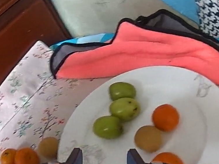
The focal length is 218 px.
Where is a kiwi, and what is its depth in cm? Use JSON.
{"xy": [148, 138], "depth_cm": 21.1}
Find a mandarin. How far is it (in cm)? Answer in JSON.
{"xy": [165, 117], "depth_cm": 21.9}
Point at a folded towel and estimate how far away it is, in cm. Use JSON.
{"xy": [152, 57], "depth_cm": 30.6}
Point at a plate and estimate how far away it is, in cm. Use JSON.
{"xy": [216, 140], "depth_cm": 19.2}
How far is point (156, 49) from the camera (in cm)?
30.1
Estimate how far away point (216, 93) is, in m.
0.223
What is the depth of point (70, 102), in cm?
33.6
